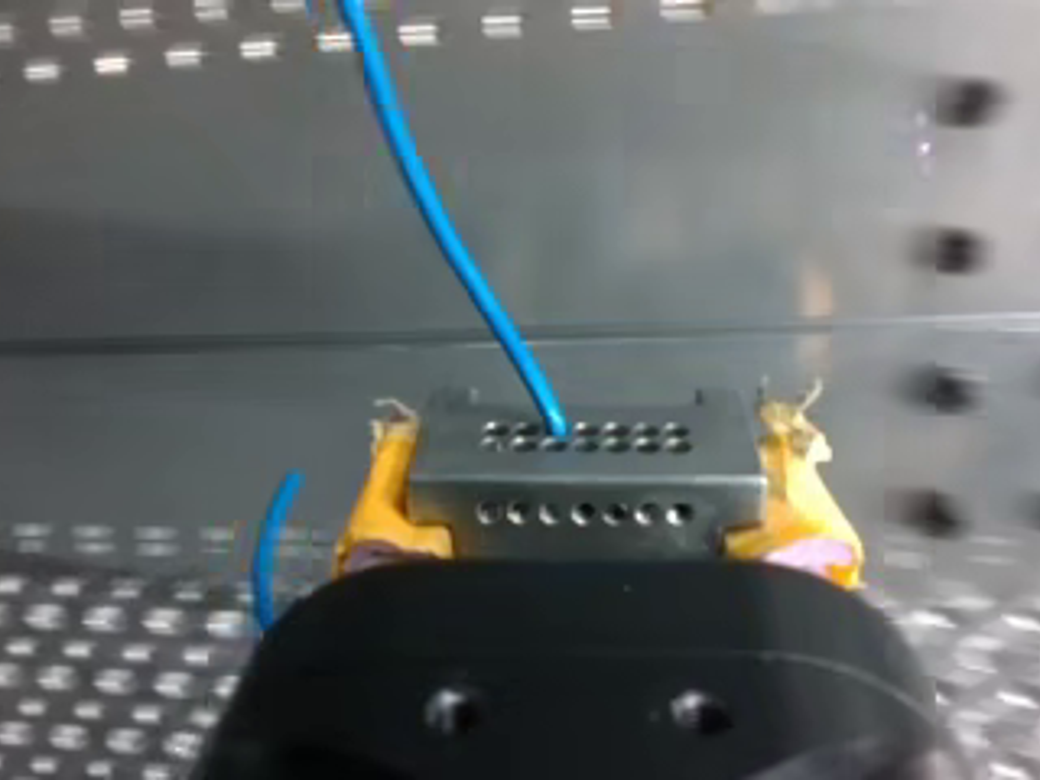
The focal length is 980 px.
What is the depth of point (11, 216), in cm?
26.6
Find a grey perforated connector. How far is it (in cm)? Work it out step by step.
Location: (580, 489)
Opposite edges: (411, 474), (762, 474)
Apparent span = 762 - 411 = 351 px
Real span ≈ 4.1 cm
Depth = focal length × real span / apparent span = 980 × 4.1 / 351 = 11.4 cm
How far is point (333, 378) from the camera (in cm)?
25.6
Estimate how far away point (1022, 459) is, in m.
0.240
